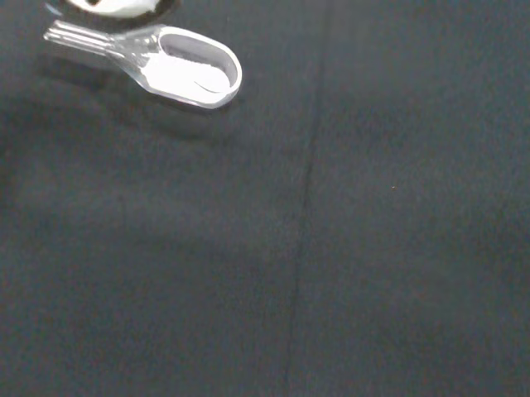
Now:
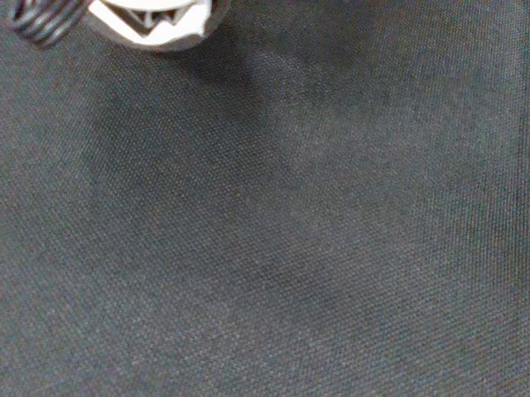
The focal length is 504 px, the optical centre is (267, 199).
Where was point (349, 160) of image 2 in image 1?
[232, 188]
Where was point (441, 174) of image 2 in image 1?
[273, 191]
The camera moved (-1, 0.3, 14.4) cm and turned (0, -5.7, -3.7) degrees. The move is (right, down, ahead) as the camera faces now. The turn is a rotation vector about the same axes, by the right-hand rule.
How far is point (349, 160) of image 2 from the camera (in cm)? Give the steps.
Match in image 1: (232, 188)
Lens distortion: small
With the camera's turn undone = (232, 188) rotated by (0, 5.7, 3.7) degrees = (283, 187)
Shift in x = 283 − 349 = -66 px
Pixels from centre = 283 − 267 = 16 px
Depth = (focal length × move right − pixels from centre × move ahead) ÷ shift = (504 × (-1) − 16 × 14.4) ÷ (-66) = (-504 − 230.4) ÷ (-66) = -734.4 ÷ (-66) = 11.1 cm
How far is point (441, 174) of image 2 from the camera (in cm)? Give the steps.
Match in image 1: (273, 191)
Lens distortion: small
With the camera's turn undone = (273, 191) rotated by (0, 5.7, 3.7) degrees = (324, 193)
Shift in x = 324 − 441 = -117 px
Pixels from centre = 324 − 267 = 57 px
Depth = (focal length × move right − pixels from centre × move ahead) ÷ shift = (504 × (-1) − 57 × 14.4) ÷ (-117) = (-504 − 820.8) ÷ (-117) = -1324.8 ÷ (-117) = 11.3 cm
